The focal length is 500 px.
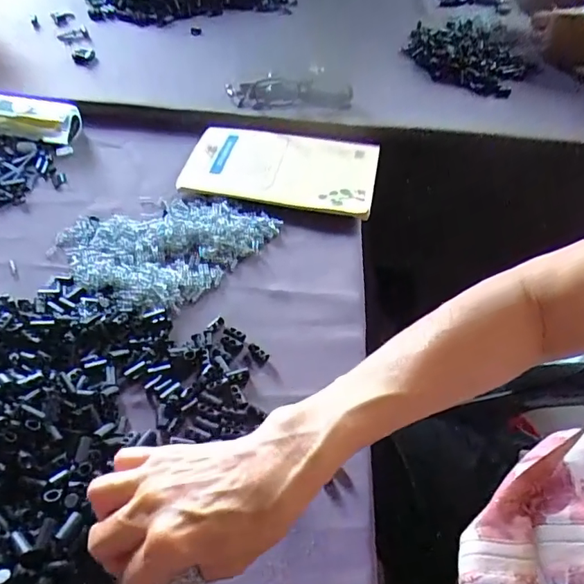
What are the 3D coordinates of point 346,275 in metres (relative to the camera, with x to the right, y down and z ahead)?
(0.053, -0.015, 0.488)

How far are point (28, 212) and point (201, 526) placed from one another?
418 mm

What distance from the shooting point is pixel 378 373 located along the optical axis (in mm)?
312

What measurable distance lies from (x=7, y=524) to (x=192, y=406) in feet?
0.445

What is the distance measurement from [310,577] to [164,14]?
0.890 meters

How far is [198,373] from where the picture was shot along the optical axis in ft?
1.287

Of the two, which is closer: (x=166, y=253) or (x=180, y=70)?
(x=166, y=253)

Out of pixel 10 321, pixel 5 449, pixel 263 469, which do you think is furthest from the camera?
pixel 10 321

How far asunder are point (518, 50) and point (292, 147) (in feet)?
1.504

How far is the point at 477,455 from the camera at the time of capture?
0.453 m

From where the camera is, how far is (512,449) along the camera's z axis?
456 millimetres

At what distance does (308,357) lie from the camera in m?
0.419

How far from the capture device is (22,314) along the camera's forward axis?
40.8 centimetres

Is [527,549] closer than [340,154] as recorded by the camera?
Yes

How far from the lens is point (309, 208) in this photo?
53.5cm

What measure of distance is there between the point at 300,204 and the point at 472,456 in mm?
301

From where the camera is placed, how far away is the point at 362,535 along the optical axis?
1.032ft

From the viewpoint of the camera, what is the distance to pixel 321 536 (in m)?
0.314

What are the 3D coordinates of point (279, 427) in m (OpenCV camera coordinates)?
(-0.007, 0.076, 0.278)

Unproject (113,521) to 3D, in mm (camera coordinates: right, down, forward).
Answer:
(-94, 121, 256)

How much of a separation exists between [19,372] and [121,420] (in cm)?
8.5

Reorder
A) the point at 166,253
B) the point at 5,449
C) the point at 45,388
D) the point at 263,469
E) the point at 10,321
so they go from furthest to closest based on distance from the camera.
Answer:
the point at 166,253
the point at 10,321
the point at 45,388
the point at 5,449
the point at 263,469
